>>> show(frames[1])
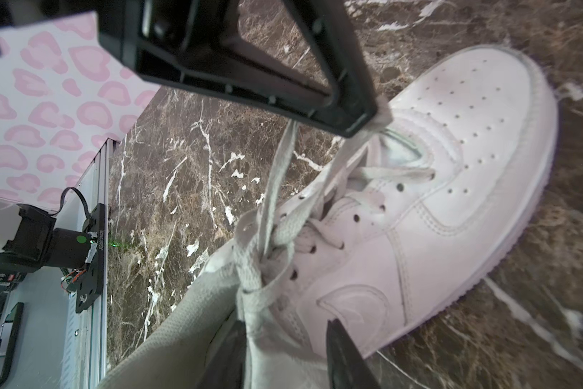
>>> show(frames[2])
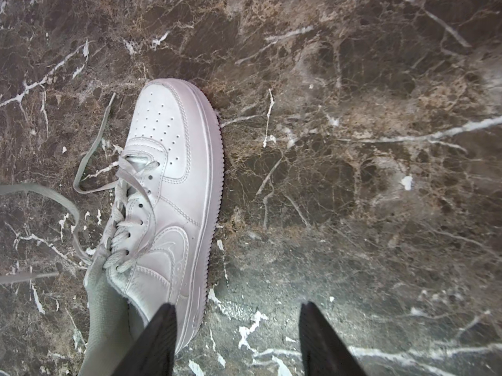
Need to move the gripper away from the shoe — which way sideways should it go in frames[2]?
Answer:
right
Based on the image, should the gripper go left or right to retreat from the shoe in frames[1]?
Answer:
left
